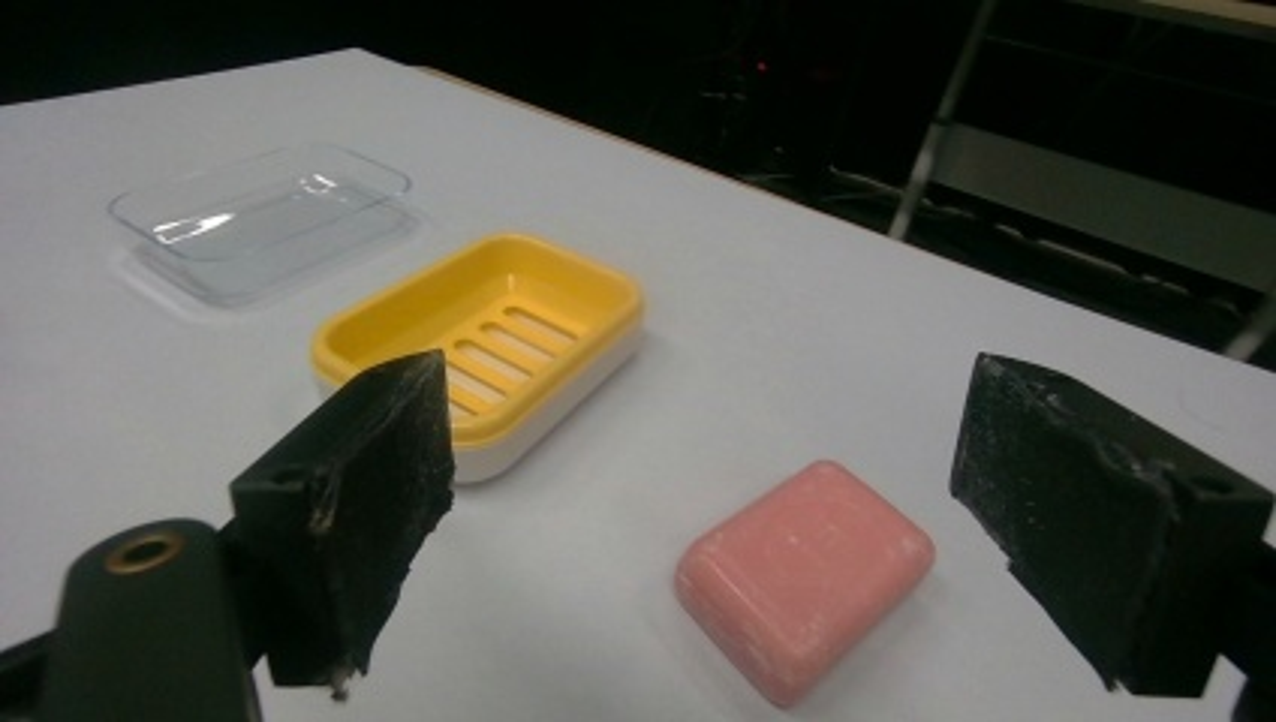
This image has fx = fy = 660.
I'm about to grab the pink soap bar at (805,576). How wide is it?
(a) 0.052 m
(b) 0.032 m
(a)
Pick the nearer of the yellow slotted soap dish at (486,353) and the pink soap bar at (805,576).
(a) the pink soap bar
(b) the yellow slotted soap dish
(a)
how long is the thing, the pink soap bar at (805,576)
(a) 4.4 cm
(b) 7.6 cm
(b)
